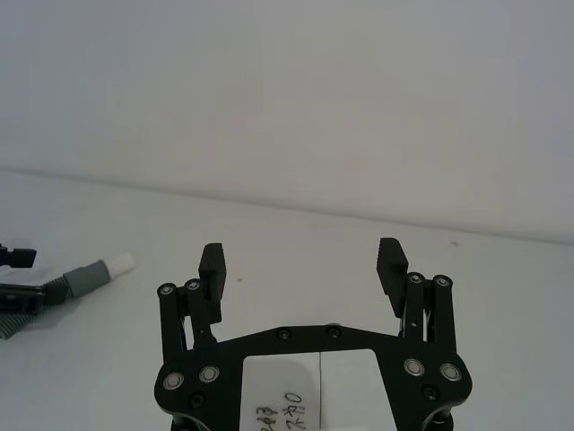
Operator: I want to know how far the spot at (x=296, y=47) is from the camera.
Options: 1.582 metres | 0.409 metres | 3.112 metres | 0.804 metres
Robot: 0.409 metres
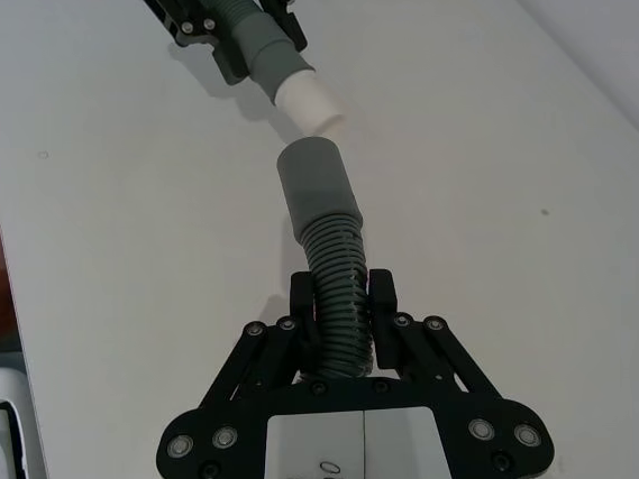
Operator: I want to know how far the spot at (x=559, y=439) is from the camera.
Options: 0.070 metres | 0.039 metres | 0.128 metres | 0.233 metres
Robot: 0.233 metres
